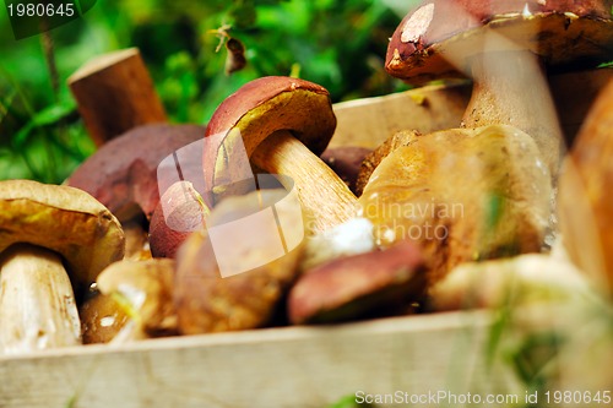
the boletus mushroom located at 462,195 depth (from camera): 368 millimetres
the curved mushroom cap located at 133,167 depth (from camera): 528 millimetres
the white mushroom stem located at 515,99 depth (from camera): 448 millimetres
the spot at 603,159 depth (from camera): 311 millimetres
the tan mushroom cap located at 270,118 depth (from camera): 435 millimetres
